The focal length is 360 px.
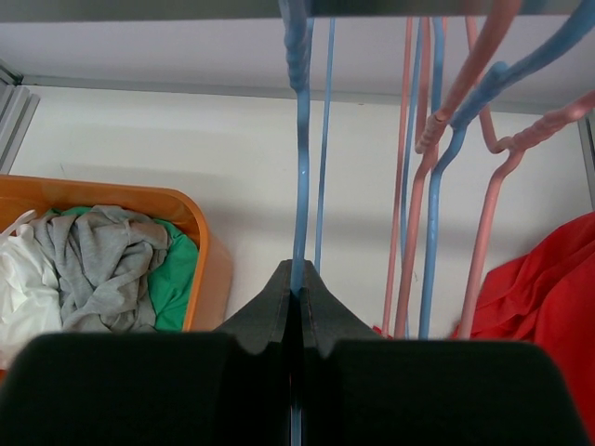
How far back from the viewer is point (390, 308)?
506mm

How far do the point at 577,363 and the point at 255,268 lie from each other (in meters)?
0.417

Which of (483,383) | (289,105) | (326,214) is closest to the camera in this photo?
(483,383)

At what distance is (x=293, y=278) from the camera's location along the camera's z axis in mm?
120

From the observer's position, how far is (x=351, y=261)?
1.758ft

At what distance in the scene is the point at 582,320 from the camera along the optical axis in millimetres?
406

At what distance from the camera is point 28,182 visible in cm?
45.8

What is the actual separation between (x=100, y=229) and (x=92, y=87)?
41.1 centimetres

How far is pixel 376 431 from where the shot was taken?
1.14 inches

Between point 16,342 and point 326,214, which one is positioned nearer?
point 16,342

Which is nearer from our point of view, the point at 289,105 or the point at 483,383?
the point at 483,383

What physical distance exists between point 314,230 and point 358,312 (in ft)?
0.450

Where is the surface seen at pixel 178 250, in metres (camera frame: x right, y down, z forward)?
(-0.169, 0.032, 0.509)

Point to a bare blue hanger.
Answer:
[299, 186]

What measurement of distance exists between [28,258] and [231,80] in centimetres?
42.5

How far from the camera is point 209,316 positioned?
1.450 feet

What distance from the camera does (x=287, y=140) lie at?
24.13 inches

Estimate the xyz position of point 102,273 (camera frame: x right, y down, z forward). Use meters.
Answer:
(-0.229, 0.054, 0.422)
